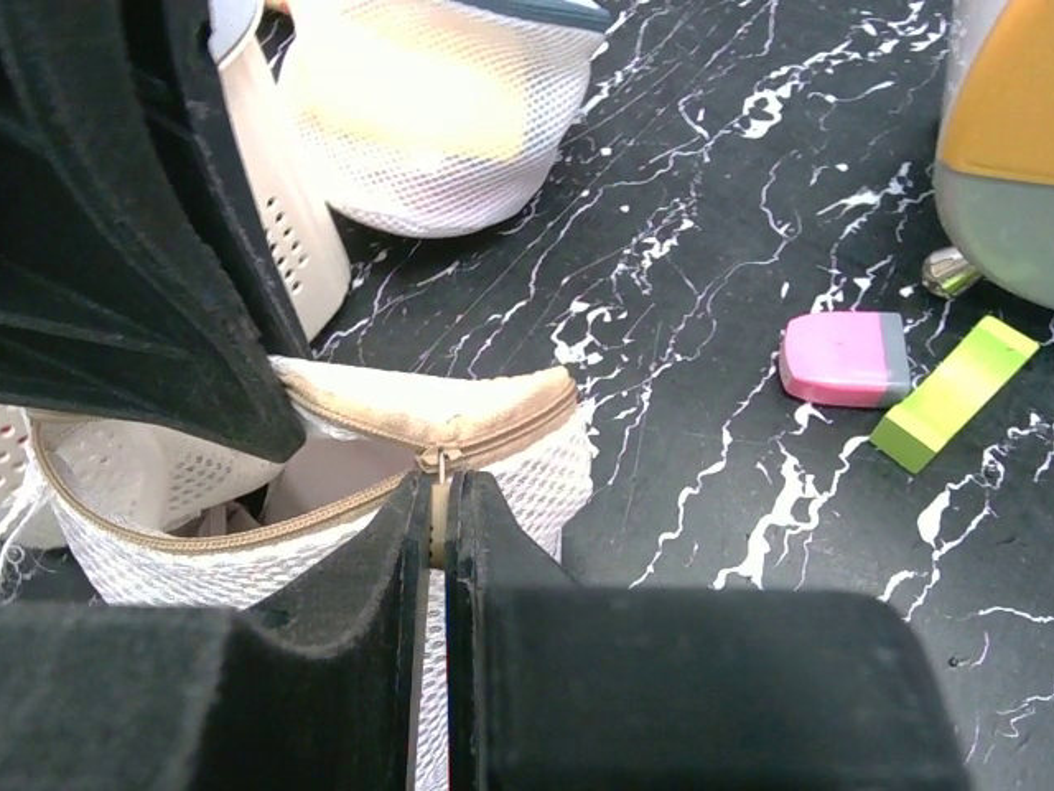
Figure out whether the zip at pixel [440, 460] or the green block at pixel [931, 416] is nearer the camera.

zip

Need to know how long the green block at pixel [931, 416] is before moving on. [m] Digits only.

0.079

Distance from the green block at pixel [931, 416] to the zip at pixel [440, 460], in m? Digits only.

0.267

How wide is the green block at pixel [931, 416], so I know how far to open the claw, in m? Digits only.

0.025

